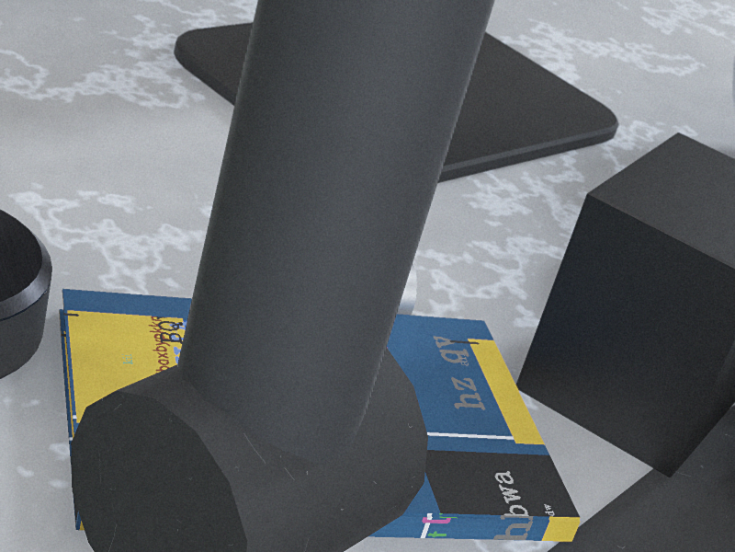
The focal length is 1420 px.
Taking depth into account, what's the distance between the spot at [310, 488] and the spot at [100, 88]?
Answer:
17in
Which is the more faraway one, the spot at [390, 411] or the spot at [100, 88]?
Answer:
the spot at [100, 88]
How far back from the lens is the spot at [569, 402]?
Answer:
22in
